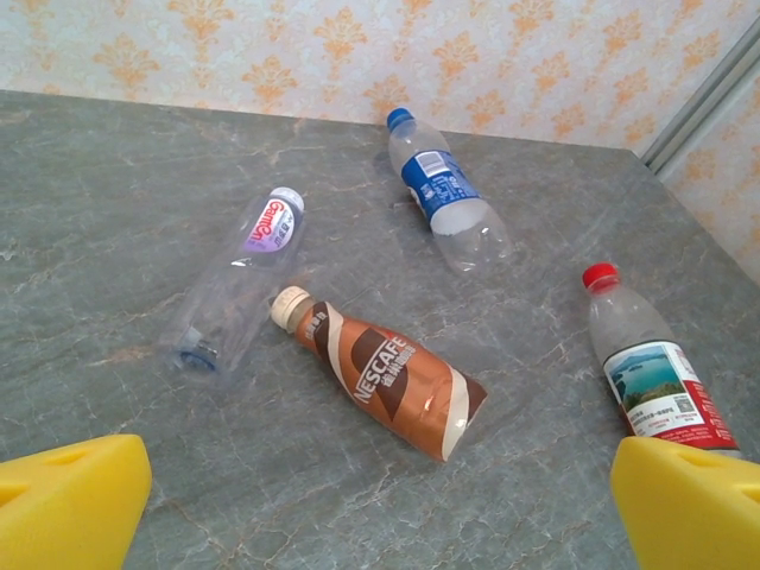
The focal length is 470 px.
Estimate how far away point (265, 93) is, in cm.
52.9
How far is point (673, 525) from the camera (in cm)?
7.7
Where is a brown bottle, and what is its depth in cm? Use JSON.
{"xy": [397, 380], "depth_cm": 29.6}
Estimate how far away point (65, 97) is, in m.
0.464
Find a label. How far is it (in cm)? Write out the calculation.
Pixel: (660, 394)
Endpoints: (629, 428), (701, 386)
Apparent size = sqrt((701 - 629)^2 + (428 - 386)^2) = 83 px
Real size ≈ 6.2 cm
Depth = focal length * real size / apparent size = 470 * 6.2 / 83 = 35.1 cm
